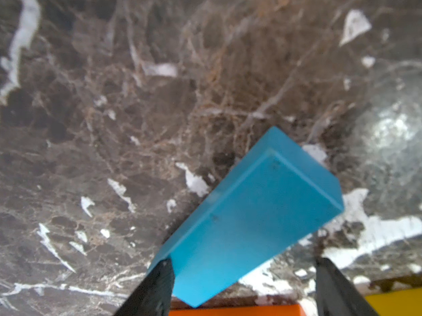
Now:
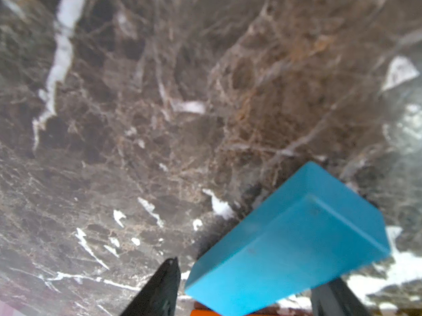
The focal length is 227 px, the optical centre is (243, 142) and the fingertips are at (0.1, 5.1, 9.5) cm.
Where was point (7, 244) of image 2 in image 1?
out of view
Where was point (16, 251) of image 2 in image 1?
out of view
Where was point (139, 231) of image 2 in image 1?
[109, 220]
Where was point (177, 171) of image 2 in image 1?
[149, 145]
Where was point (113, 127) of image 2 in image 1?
[82, 97]
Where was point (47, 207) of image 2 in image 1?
[5, 200]
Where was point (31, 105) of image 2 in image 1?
out of view
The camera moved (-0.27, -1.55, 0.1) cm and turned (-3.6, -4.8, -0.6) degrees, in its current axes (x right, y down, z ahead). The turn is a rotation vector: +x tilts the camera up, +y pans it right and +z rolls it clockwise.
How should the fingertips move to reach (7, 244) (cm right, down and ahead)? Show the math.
Same point in image 1: out of view, so can't triangulate
Estimated depth ~ 18.9 cm
Right of the camera ~ -19.7 cm
Down from the camera ~ 8.0 cm
Offset = (right, down, depth) - fingertips = (-19.7, 8.0, 18.9) - (0.1, 5.1, 9.5) = (-19.8, 2.9, 9.4) cm
Between the fingers? no
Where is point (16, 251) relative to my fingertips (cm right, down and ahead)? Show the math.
Same point in image 1: out of view, so can't triangulate
Estimated depth ~ 19.1 cm
Right of the camera ~ -19.2 cm
Down from the camera ~ 8.6 cm
Offset = (right, down, depth) - fingertips = (-19.2, 8.6, 19.1) - (0.1, 5.1, 9.5) = (-19.3, 3.5, 9.6) cm
Between the fingers? no
